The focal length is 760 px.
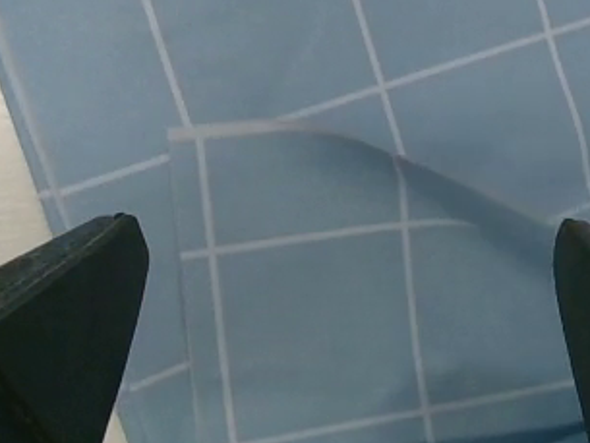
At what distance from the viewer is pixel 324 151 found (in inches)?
12.56

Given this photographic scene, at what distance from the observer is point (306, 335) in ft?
1.07

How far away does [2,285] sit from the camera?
0.11 m

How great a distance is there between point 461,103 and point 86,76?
0.516 ft

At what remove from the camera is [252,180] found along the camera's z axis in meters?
0.32

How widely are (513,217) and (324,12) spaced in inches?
4.93

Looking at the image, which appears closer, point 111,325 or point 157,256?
point 111,325

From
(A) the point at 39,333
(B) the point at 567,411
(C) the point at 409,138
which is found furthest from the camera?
(B) the point at 567,411

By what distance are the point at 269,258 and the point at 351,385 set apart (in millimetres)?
66

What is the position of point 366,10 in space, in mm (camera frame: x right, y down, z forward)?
(31, -90, 315)

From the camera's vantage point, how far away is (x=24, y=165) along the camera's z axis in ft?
0.98

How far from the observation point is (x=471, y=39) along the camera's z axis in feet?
1.07

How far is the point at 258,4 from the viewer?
1.008 ft

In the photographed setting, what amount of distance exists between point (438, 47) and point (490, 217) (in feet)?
0.26

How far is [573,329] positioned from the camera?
0.14 metres

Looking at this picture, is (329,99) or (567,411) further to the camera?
(567,411)

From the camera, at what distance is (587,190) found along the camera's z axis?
0.34m

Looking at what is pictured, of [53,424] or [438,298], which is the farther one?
[438,298]

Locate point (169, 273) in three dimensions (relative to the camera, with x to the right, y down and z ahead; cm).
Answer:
(-5.0, 2.0, 31.4)

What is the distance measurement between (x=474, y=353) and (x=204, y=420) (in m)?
0.12

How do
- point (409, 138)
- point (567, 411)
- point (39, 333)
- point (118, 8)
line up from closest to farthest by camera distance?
point (39, 333) < point (118, 8) < point (409, 138) < point (567, 411)

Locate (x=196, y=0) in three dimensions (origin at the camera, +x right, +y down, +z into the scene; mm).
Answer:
(-39, -89, 303)

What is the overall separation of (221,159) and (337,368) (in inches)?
4.01
